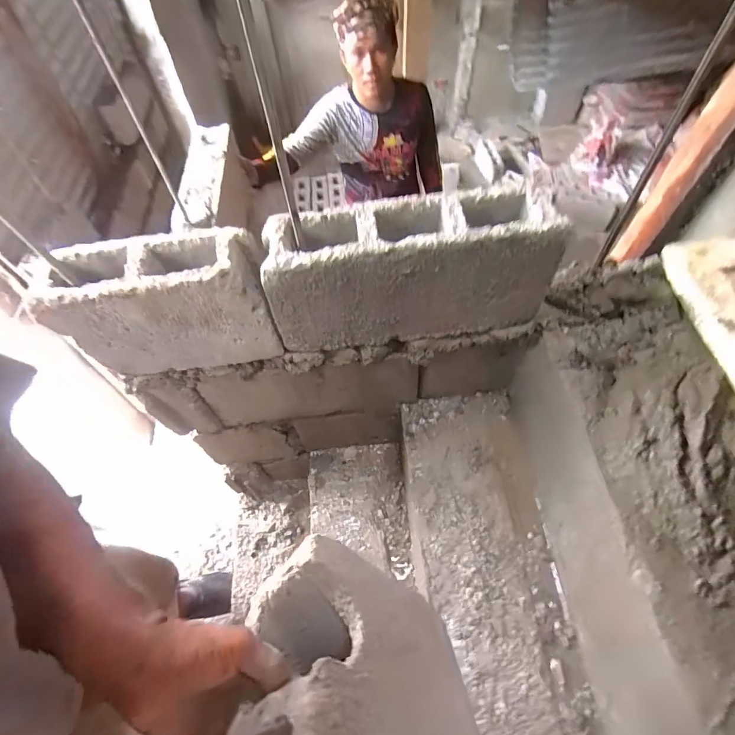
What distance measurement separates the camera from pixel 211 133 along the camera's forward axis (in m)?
1.076

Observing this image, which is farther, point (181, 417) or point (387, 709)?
point (181, 417)

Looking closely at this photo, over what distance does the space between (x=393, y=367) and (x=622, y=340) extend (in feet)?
1.233

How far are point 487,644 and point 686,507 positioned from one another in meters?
0.357

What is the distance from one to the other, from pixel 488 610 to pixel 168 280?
68.5 cm

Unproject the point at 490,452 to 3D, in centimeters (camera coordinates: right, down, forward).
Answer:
(23.7, 16.4, 79.3)

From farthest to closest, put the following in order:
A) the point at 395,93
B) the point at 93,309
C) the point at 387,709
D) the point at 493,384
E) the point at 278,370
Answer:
1. the point at 395,93
2. the point at 493,384
3. the point at 278,370
4. the point at 93,309
5. the point at 387,709

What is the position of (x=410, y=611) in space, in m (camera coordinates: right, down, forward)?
(0.042, 0.235, 0.395)

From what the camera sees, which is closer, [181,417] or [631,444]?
[631,444]

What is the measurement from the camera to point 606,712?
1.898ft

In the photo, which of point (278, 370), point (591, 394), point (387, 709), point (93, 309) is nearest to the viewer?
point (387, 709)

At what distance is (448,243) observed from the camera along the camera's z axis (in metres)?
0.509

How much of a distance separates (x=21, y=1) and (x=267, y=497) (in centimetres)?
236.8

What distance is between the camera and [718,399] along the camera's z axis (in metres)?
0.520

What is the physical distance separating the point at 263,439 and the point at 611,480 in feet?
2.249

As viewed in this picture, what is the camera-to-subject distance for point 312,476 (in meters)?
0.985

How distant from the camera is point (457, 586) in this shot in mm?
682

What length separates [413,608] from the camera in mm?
403

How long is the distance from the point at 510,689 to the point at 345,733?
1.596 ft

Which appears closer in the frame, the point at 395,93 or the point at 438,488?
the point at 438,488

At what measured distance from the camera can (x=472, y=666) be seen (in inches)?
24.48

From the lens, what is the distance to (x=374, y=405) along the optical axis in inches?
33.16

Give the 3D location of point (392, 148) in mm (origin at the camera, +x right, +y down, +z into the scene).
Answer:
(98, -878, 1647)
